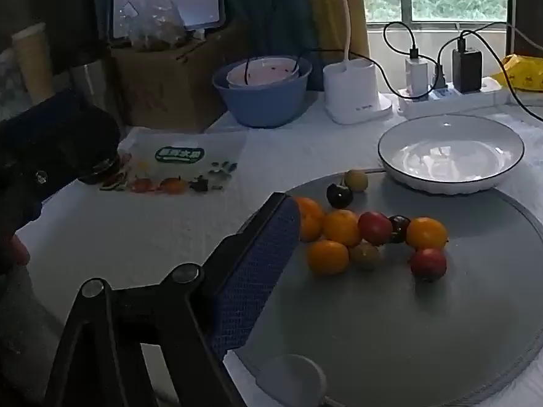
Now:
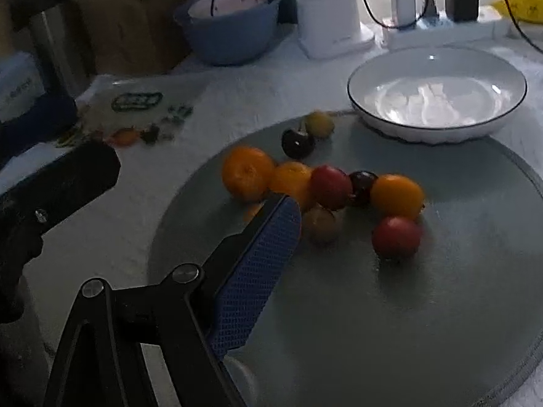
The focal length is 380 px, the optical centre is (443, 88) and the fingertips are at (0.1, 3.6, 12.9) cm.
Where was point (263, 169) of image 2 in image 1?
[315, 215]
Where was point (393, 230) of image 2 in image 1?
[427, 258]
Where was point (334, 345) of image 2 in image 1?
[383, 342]
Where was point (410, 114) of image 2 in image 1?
[430, 171]
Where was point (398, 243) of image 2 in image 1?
[431, 267]
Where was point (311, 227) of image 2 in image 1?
[360, 257]
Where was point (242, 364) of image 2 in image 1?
[311, 360]
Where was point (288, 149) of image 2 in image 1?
[332, 199]
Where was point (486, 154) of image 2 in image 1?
[491, 202]
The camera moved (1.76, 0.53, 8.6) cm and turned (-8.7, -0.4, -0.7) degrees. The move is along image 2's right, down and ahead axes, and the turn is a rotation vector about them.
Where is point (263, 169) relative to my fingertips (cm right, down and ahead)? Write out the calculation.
Same point in image 1: (315, 215)
Lens distortion: too large to triangulate
Depth ≈ 26.0 cm
Right of the camera ≈ -13.7 cm
Down from the camera ≈ 6.2 cm
Offset = (right, down, depth) − fingertips = (-13.7, 6.2, 26.0) − (0.1, 3.6, 12.9) = (-13.8, 2.6, 13.1) cm
Would closing now pinch that exact spot? no
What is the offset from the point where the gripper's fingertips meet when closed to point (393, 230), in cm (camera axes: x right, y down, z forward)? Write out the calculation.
Same point in image 1: (427, 258)
Lens distortion: too large to triangulate
Depth ≈ 22.2 cm
Right of the camera ≈ -3.1 cm
Down from the camera ≈ 8.8 cm
Offset = (right, down, depth) − fingertips = (-3.1, 8.8, 22.2) − (0.1, 3.6, 12.9) = (-3.2, 5.2, 9.3) cm
Would closing now pinch that exact spot? no
